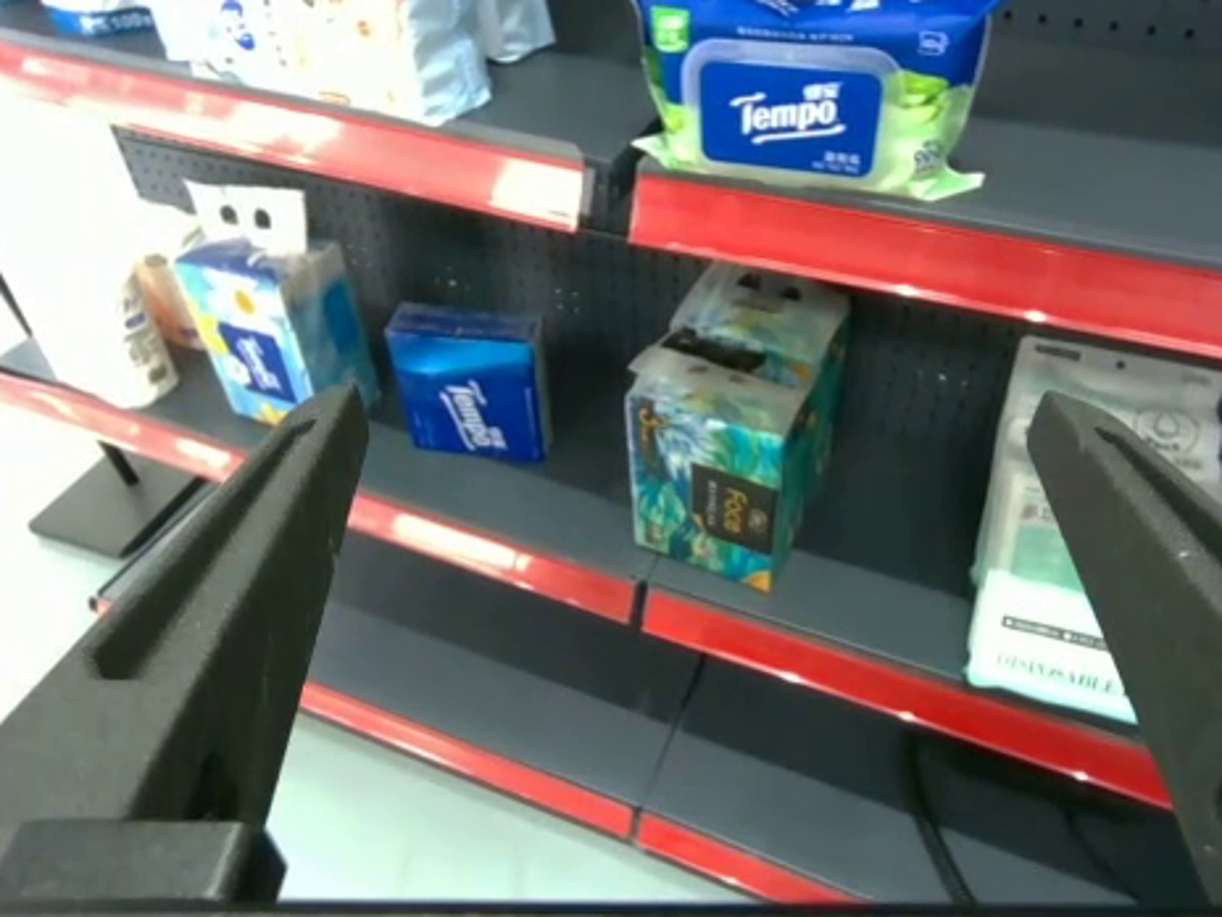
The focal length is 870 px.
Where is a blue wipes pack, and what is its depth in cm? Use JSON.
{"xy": [812, 90], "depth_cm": 43.7}
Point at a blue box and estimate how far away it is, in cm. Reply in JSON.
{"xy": [467, 354], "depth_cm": 79.9}
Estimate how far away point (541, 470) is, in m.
0.876
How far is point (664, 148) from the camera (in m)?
0.505
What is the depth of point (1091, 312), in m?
0.440
